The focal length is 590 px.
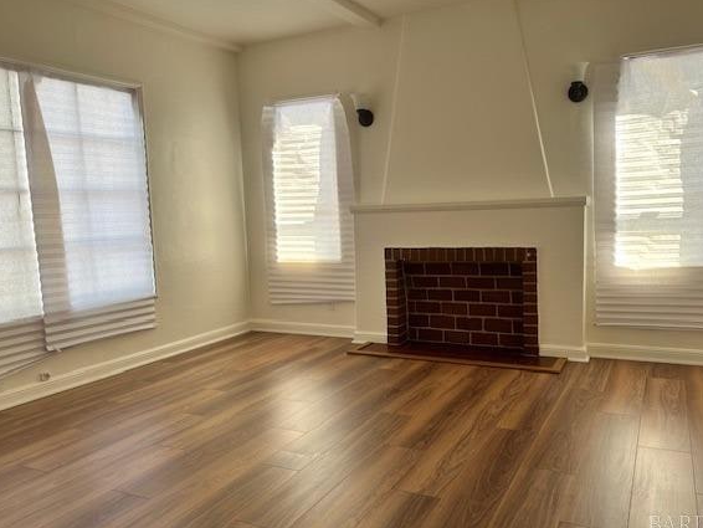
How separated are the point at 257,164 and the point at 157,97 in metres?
1.06

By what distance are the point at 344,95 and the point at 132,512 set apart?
135 inches

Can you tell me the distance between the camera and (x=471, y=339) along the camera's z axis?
14.2 feet

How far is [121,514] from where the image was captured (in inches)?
83.2

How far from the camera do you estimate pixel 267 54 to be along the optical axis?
16.2 feet

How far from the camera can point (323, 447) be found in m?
2.63

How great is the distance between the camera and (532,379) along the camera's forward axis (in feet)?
11.5

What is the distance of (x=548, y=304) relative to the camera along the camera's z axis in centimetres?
395

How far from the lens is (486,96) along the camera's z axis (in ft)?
13.5

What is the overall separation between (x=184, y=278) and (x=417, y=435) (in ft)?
8.31

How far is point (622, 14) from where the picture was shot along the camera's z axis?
146 inches

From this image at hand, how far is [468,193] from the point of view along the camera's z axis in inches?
167

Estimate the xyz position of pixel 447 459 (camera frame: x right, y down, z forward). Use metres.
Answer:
(0.41, 0.82, 2.46)

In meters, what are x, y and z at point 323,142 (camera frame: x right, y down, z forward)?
(-0.22, -0.97, 4.71)

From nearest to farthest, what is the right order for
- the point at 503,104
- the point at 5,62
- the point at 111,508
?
the point at 111,508
the point at 5,62
the point at 503,104

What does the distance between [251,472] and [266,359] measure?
1.85 metres

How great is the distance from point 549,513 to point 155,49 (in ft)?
12.9

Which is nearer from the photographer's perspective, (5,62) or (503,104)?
(5,62)

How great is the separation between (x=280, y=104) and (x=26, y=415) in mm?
2978

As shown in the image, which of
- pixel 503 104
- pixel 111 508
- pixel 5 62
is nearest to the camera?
pixel 111 508

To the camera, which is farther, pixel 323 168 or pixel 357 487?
pixel 323 168

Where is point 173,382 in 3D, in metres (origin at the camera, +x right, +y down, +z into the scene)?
(-1.14, 0.76, 3.75)
